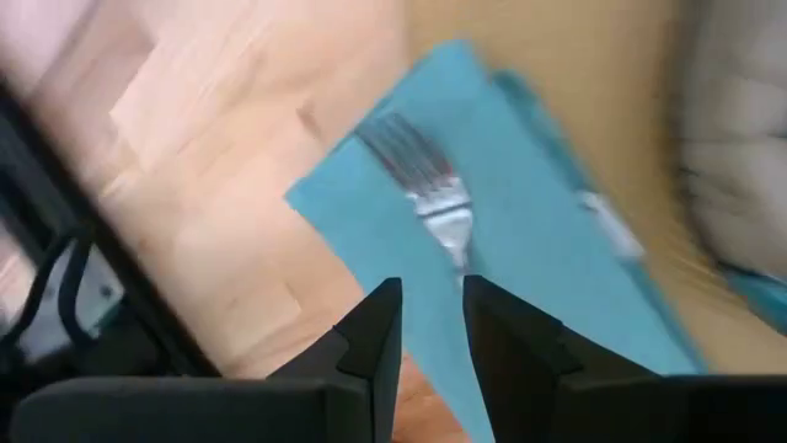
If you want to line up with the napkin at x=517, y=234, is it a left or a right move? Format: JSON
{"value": "right"}
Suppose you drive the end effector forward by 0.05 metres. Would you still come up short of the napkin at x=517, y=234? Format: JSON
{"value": true}
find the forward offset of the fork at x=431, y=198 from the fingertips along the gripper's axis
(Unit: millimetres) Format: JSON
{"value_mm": 81}
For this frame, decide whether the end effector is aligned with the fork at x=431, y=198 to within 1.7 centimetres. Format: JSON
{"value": true}
